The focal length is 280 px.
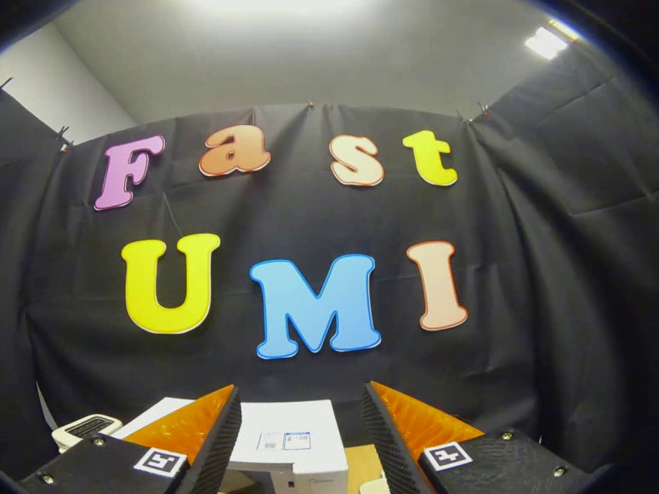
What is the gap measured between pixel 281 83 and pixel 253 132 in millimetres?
1205

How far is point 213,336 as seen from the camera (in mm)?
641

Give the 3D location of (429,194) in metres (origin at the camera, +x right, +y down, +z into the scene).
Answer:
(0.343, -0.208, 0.870)

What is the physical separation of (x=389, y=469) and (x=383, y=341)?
69.5 centimetres

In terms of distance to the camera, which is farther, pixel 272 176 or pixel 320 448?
pixel 272 176

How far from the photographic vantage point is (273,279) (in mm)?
717

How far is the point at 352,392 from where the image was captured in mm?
669

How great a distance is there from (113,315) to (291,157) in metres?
0.767

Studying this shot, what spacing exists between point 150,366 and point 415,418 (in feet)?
2.508

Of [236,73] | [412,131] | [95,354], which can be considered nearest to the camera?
[95,354]

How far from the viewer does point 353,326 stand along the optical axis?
2.376ft

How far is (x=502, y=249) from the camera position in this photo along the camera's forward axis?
0.792 metres

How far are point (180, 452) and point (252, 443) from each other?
0.389 metres

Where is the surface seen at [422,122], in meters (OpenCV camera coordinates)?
(0.391, -0.584, 0.961)

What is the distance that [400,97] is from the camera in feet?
5.707

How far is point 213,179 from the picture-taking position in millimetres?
736

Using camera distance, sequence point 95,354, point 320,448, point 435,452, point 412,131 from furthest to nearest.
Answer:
point 412,131, point 95,354, point 320,448, point 435,452

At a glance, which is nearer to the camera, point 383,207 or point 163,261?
point 163,261

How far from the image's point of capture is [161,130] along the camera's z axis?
29.43 inches

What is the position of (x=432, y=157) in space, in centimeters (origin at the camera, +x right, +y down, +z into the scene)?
(38.6, -37.9, 91.1)

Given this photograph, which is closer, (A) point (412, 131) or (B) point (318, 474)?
(B) point (318, 474)

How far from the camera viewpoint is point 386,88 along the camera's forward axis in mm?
1665

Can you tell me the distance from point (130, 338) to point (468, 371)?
40.57 inches
